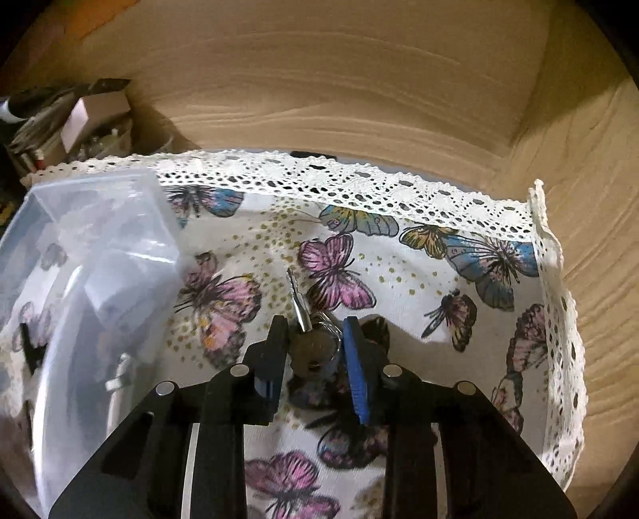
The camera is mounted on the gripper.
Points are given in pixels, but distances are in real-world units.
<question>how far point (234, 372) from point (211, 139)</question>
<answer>261 mm</answer>
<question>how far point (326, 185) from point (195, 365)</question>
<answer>147 mm</answer>
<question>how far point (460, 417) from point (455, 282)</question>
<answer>111 mm</answer>
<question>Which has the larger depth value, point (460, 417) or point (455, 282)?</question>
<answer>Point (455, 282)</answer>
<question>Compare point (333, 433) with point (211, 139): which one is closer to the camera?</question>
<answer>Point (333, 433)</answer>
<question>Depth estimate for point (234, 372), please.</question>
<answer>75 mm</answer>
